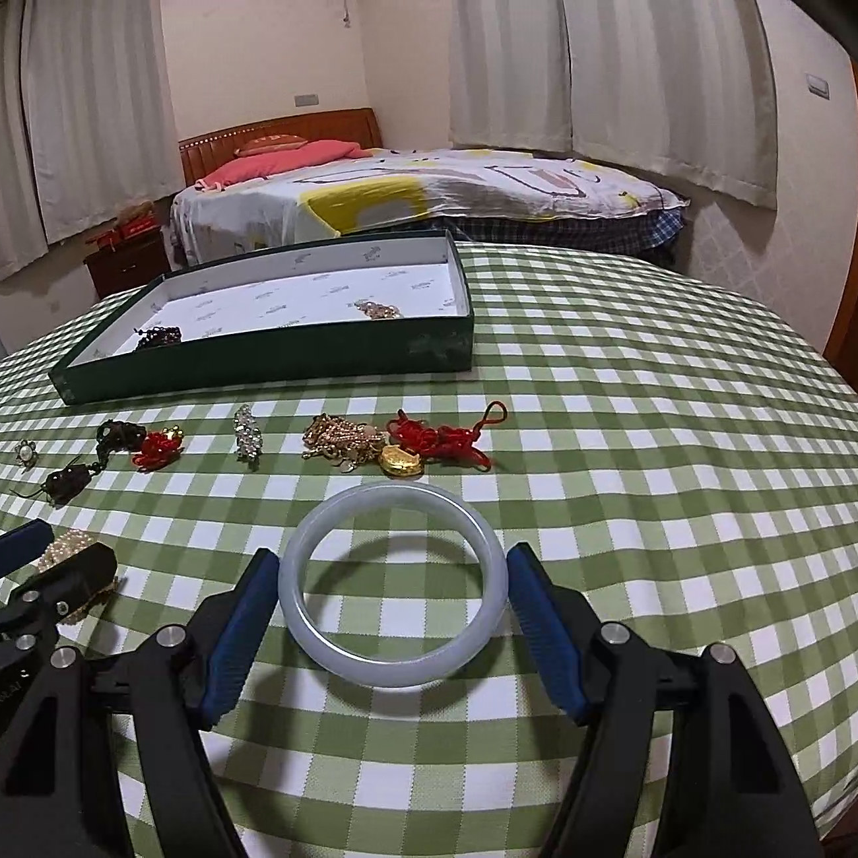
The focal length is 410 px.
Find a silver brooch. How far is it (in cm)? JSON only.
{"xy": [247, 436], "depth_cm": 19.5}
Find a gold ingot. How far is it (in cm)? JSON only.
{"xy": [397, 462], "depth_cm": 17.5}
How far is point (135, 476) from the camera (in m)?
0.19
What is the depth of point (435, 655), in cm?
9.6
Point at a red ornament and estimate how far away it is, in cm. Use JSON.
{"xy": [159, 448], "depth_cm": 19.2}
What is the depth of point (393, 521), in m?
0.16
